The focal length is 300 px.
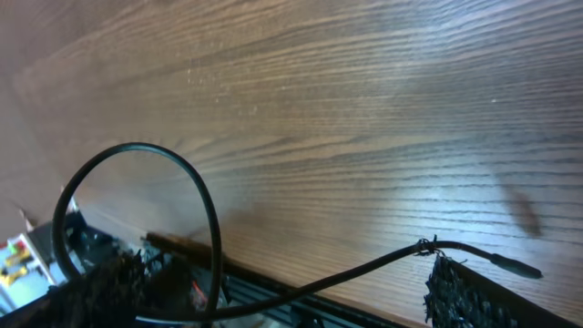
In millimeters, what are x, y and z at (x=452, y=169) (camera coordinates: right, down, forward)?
(116, 5, 209)

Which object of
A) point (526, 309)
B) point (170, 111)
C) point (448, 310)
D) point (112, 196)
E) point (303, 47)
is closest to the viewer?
point (526, 309)

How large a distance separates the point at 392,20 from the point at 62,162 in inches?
34.05

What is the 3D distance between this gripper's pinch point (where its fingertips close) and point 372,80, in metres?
0.166

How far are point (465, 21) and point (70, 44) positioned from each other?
54.6 cm

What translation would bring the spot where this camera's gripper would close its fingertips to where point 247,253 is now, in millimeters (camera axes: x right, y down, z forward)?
(-58, 94, 321)

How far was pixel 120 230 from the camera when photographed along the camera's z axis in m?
0.706

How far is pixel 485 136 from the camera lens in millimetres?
189

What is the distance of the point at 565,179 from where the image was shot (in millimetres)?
174

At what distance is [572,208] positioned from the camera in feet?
0.583

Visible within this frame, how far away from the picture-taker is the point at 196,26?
295mm

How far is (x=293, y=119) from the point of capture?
0.272 meters

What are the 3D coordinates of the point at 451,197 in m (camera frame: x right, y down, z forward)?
(0.121, 0.026, 0.218)

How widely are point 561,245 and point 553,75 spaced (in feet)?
0.362

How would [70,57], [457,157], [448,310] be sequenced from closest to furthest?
[448,310] → [457,157] → [70,57]

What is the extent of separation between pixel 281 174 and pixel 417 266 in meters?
0.155

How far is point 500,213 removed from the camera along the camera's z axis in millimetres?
202

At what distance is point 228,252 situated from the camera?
1.460 ft

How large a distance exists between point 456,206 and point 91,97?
558 mm

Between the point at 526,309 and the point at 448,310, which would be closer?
the point at 526,309

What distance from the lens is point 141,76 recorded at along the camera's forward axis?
1.266 feet

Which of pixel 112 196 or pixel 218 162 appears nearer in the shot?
pixel 218 162

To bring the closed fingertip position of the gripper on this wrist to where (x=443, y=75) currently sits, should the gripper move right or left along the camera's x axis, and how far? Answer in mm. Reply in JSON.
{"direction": "right", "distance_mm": 99}

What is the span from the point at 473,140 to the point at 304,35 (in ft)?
0.472

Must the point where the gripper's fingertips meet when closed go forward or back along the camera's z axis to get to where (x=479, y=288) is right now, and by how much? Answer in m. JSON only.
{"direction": "back", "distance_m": 0.023}

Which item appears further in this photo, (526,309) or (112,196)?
(112,196)

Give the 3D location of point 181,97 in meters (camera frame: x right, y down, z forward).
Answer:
(-0.129, -0.078, 0.355)
